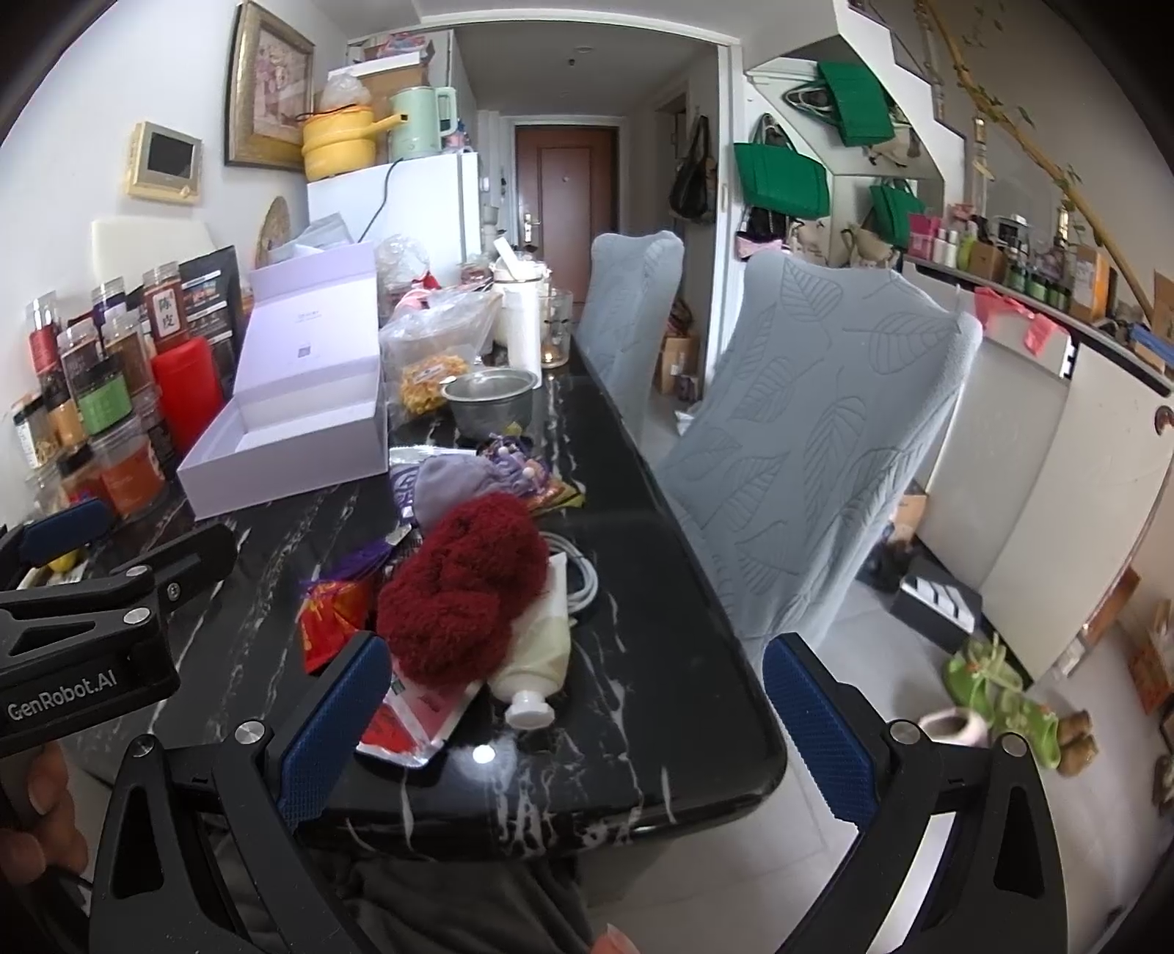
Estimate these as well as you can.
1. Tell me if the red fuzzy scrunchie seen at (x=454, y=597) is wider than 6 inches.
no
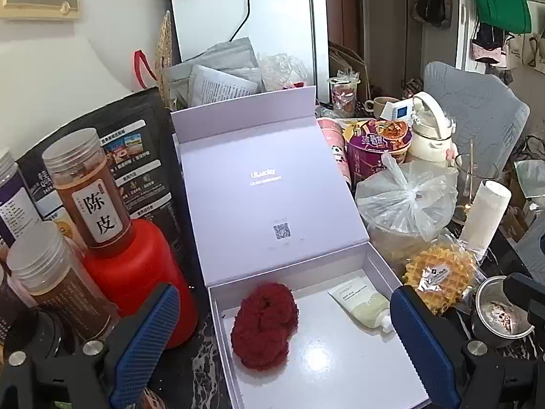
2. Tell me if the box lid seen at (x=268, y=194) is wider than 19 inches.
no
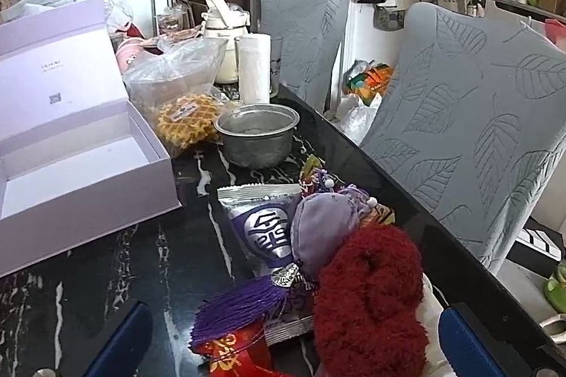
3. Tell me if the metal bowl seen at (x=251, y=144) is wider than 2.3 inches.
yes
